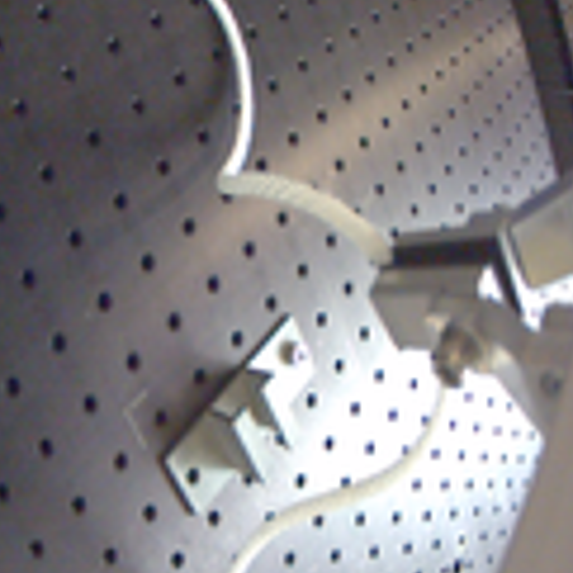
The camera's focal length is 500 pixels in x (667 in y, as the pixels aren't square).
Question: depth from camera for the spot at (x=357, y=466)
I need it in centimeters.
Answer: 30 centimeters

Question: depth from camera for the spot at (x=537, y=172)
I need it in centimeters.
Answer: 44 centimeters

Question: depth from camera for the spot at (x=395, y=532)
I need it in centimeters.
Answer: 32 centimeters

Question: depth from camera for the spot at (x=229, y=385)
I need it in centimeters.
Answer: 24 centimeters

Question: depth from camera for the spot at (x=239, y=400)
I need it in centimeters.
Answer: 25 centimeters

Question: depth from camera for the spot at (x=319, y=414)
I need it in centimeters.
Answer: 28 centimeters

